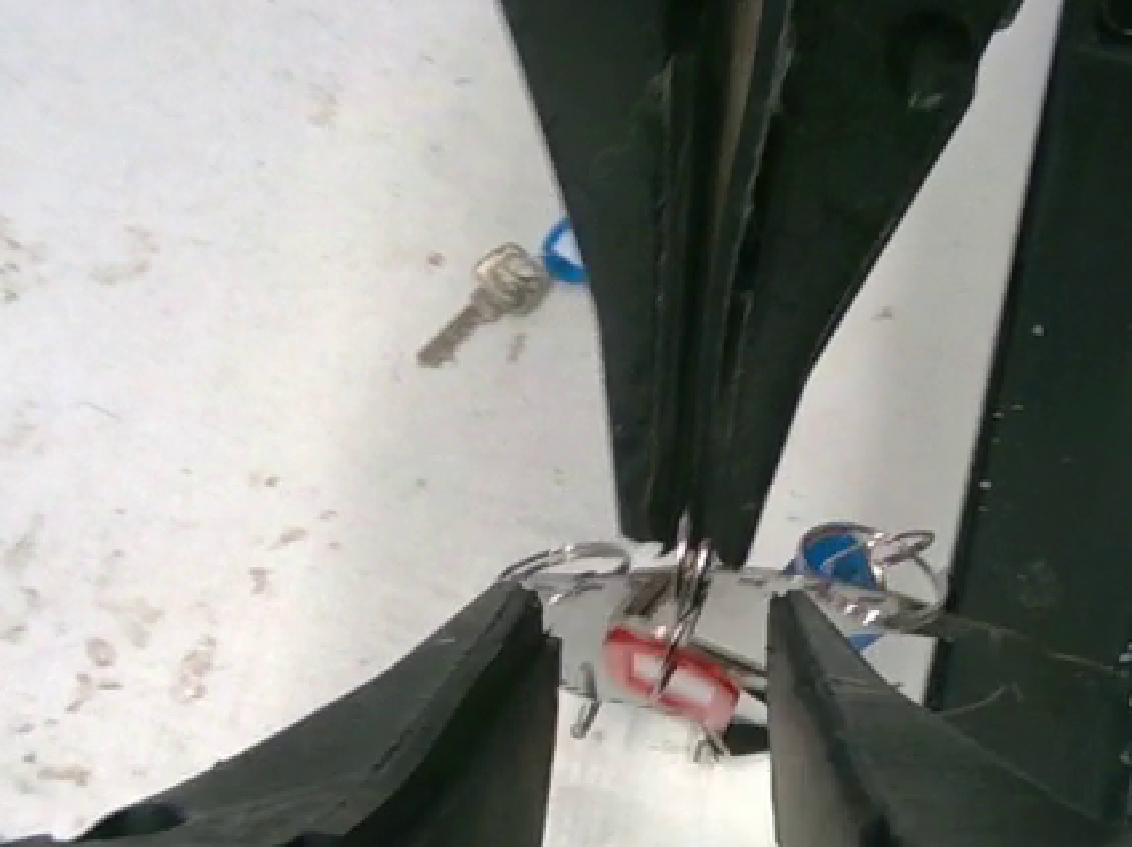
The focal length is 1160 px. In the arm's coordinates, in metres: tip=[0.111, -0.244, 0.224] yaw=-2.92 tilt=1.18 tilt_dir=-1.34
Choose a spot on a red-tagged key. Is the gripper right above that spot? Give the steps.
Red-tagged key: at (669, 667)
Where the gripper would land: (659, 630)
Error right in the picture ≈ 0.002 m
Error up in the picture ≈ -0.006 m
Picture right, in the arm's axes = (cos(yaw), sin(yaw)) = (cos(-2.92), sin(-2.92)) = (-0.976, -0.220)
Picture up, in the arm's axes = (-sin(yaw), cos(yaw)) = (0.220, -0.976)
Move = error right · picture right + error up · picture up = 0.002 · (-0.976, -0.220) + (-0.006) · (0.220, -0.976) = (-0.003, 0.005) m
Goal = tip + move = (0.111, -0.244) + (-0.003, 0.005) = (0.108, -0.239) m
Distance to move = √((-0.003)² + 0.005²) = 0.006 m
Lined up (within 0.02 m)? 0.006 < 0.02, so yes
